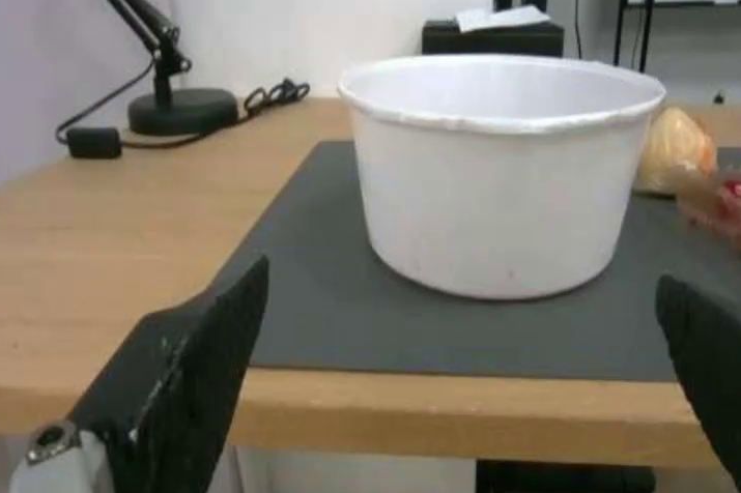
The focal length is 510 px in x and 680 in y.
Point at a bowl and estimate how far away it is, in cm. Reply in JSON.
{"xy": [500, 175], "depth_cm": 28.0}
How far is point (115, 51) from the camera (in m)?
0.82
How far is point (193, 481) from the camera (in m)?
0.09
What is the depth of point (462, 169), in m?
0.28
